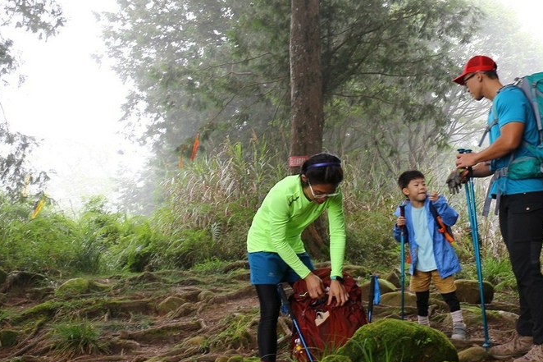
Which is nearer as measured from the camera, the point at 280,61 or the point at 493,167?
the point at 493,167

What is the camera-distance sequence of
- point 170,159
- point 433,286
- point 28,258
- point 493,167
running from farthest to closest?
point 170,159 → point 28,258 → point 433,286 → point 493,167

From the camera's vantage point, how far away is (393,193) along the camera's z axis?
1131 centimetres

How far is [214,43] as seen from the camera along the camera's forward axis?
24996mm

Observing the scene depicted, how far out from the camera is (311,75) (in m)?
9.33

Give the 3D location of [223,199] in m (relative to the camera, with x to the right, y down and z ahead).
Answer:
(-0.84, 0.33, 11.04)

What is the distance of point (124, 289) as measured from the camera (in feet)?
26.8

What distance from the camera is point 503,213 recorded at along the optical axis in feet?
12.3

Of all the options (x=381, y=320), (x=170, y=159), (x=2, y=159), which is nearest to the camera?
(x=381, y=320)

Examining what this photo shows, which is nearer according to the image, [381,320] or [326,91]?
[381,320]

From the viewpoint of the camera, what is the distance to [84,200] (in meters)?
12.4

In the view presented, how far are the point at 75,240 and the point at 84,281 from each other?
5.38 ft

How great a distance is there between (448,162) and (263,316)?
1277 inches

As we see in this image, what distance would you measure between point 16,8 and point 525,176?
39.4ft

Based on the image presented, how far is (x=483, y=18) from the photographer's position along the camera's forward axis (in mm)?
14994

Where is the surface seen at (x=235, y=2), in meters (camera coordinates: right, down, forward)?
(-1.39, -6.97, 24.11)

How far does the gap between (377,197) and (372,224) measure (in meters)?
0.92

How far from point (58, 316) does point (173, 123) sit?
21292 millimetres

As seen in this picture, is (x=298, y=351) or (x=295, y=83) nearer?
(x=298, y=351)

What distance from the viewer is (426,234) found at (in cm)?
494

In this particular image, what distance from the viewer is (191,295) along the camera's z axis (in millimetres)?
7601

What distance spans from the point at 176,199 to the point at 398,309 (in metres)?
6.46

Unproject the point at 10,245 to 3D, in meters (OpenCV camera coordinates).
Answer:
(-3.66, 0.90, 8.88)
